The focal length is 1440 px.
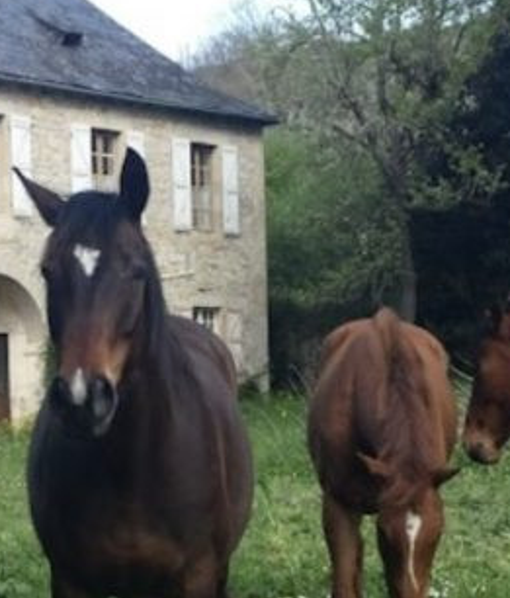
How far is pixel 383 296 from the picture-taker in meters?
32.2

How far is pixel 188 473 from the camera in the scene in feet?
14.5

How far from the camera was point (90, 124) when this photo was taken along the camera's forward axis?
2960 cm

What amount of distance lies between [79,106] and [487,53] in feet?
26.6

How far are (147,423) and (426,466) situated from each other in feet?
5.96

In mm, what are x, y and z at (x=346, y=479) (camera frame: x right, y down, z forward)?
(400, 785, 6230)

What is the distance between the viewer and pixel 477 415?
21.9 feet

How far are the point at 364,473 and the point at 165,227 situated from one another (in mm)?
24651

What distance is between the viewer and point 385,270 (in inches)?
1243

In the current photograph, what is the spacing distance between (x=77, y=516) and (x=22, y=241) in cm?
2436

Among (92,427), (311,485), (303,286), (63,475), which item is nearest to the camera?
(92,427)

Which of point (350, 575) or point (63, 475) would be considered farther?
point (350, 575)

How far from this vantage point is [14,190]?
28.4 meters

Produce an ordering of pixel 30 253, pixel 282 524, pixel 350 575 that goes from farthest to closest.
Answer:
pixel 30 253 > pixel 282 524 > pixel 350 575

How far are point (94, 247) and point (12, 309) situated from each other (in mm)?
25728

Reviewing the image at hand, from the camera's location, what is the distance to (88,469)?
4.28 m

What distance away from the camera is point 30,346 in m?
28.9

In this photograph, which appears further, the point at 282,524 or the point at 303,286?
the point at 303,286

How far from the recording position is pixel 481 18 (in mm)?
28405

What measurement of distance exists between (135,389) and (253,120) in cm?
2879

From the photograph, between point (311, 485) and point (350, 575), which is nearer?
point (350, 575)

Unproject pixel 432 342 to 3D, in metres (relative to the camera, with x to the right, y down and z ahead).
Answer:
(0.92, 0.23, 7.50)

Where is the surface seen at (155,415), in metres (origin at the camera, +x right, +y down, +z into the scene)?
(-0.30, 0.35, 4.35)
